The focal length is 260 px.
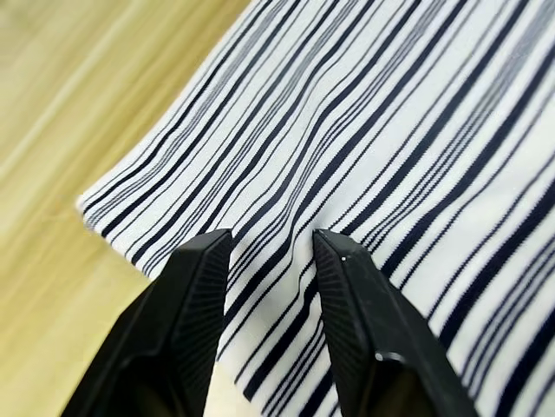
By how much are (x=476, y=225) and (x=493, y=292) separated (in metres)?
0.021

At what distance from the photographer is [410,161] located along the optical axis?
3.90 inches

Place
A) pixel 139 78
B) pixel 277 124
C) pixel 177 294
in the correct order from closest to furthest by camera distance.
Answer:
pixel 177 294
pixel 277 124
pixel 139 78

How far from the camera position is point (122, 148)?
16.9cm

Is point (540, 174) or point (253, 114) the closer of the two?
point (540, 174)

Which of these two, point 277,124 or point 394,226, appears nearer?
point 394,226

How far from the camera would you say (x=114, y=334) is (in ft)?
0.184

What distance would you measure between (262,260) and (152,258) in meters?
0.062

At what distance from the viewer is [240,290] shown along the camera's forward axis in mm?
112

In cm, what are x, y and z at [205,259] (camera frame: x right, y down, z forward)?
(-2.0, 1.0, 7.1)

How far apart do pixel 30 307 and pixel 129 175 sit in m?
0.099

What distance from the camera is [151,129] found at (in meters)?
0.165

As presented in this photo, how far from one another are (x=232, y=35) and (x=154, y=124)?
74 millimetres

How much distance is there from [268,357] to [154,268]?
7.2 cm

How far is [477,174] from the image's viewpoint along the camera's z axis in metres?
0.090

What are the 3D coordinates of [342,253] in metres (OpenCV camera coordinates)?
(0.017, 0.008, 0.071)

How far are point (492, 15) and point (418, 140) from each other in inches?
2.35

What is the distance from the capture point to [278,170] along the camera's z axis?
126 millimetres

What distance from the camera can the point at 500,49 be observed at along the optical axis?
9.8 cm

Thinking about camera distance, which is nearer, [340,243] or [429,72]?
[340,243]

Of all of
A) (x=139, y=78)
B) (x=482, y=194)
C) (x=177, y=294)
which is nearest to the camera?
(x=177, y=294)

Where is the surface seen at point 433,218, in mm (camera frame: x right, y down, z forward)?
(53, -1, 90)

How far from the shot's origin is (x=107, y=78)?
0.672 ft
